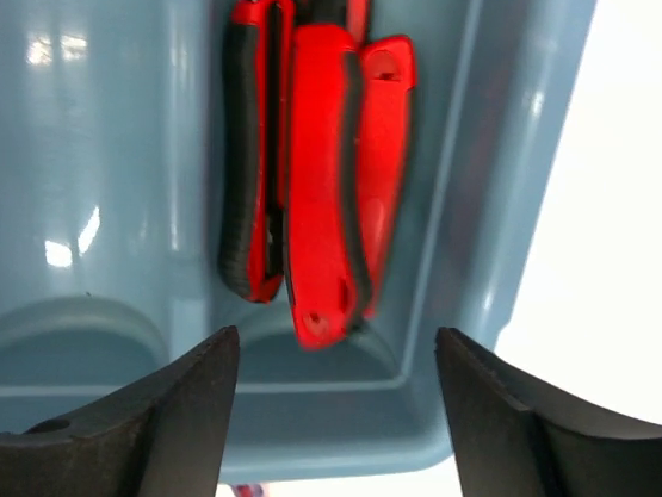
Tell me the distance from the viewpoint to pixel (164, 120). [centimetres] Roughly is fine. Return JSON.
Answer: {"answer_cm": 17}
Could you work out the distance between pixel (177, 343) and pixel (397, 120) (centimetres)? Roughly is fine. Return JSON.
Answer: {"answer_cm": 15}
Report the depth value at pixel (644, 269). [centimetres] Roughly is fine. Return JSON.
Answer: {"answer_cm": 33}
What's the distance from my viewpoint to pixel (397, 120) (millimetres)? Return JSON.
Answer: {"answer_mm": 213}
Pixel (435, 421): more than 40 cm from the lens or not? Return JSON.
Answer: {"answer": false}
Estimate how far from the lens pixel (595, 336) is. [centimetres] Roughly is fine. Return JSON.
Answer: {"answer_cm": 34}
